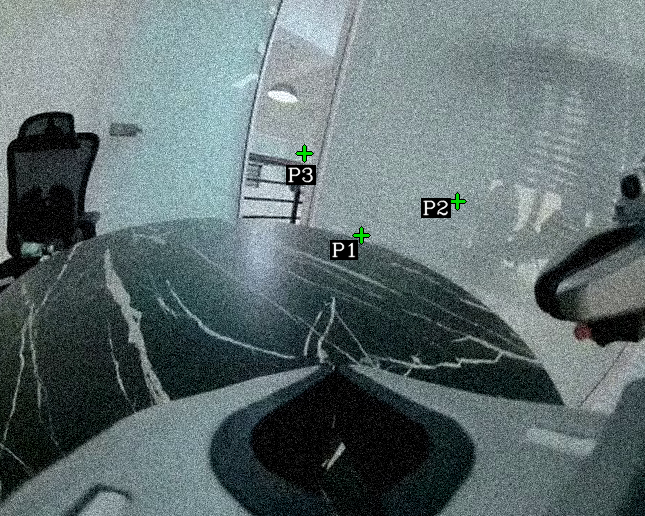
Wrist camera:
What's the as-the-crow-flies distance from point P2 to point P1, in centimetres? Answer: 33.4 centimeters
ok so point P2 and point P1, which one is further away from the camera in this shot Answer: point P1
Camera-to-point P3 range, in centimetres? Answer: 221.6 centimeters
